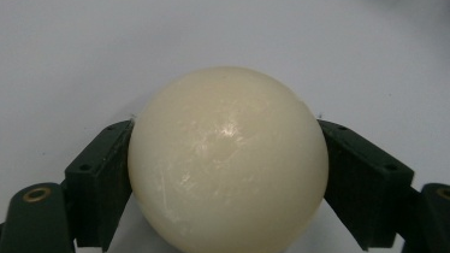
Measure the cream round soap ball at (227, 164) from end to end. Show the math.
Real size ≈ 5.9 cm
Edge pixels: (157, 94), (298, 235)
Apparent size = √((298 − 157)² + (235 − 94)²) = 199 px
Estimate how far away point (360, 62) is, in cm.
14.7
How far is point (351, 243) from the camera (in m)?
0.10
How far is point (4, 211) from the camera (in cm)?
10.5
